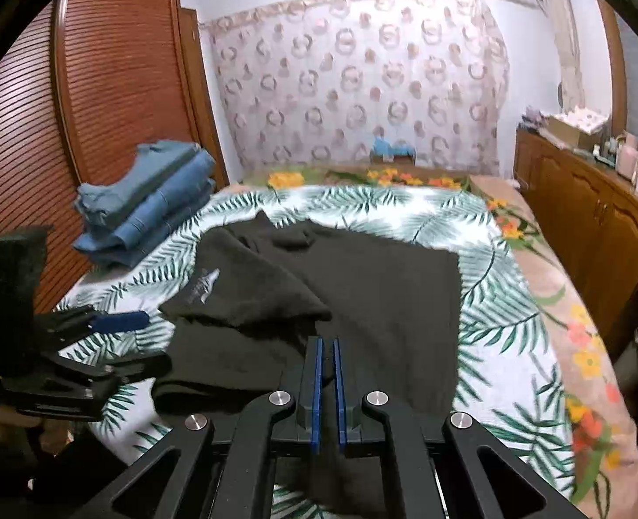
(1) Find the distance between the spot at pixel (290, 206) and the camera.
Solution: about 0.44 metres
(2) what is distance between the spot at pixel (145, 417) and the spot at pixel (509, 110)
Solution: about 2.29 metres
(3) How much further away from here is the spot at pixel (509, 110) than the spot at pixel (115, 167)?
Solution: about 0.66 metres
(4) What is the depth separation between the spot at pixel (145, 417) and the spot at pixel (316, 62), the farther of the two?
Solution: about 1.46 metres
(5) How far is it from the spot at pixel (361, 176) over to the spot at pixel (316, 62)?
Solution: about 1.09 metres
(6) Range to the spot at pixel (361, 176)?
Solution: about 1.28 metres
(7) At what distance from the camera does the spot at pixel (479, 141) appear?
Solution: about 1.61 metres
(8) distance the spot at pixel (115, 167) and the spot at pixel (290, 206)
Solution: about 0.79 metres
